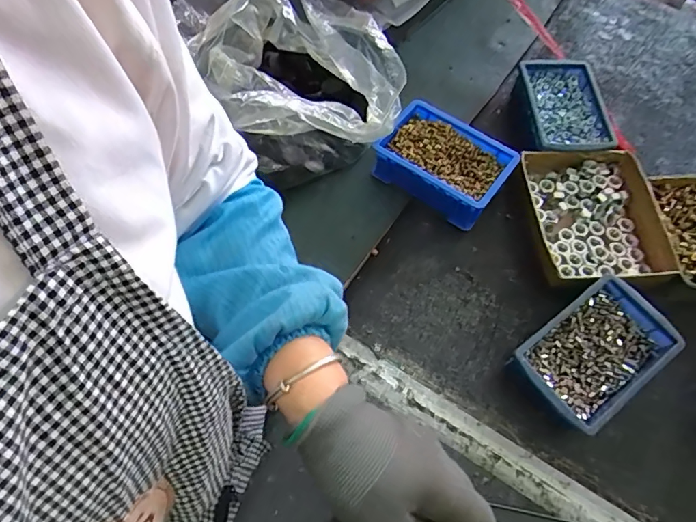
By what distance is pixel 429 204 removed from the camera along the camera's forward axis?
0.55 meters

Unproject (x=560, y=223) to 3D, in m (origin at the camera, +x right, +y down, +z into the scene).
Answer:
(0.249, -0.043, 0.536)

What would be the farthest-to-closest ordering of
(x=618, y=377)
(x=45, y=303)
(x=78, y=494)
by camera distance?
(x=618, y=377), (x=78, y=494), (x=45, y=303)

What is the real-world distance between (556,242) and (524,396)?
18.0cm

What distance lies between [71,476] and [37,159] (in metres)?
0.11

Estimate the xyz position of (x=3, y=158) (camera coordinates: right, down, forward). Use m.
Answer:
(-0.105, -0.031, 0.139)

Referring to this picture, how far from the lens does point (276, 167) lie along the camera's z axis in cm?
51.2

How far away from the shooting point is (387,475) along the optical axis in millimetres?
273

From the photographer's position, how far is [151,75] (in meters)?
0.18

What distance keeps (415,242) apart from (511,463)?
246 mm

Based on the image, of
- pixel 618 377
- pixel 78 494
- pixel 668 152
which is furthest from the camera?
pixel 668 152

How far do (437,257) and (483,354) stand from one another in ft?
0.39

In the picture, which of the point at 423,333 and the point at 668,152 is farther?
the point at 668,152

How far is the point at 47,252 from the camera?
0.489ft

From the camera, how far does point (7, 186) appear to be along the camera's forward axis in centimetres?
14.0

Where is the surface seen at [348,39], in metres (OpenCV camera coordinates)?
(0.001, -0.249, 0.515)

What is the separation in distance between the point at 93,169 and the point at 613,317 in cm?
48.1

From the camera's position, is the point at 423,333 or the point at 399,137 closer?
the point at 423,333

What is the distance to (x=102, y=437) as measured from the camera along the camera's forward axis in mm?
169

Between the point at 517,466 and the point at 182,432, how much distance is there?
34.6cm

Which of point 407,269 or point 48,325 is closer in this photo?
point 48,325

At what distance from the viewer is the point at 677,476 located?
0.44 m

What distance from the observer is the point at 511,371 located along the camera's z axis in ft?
1.55
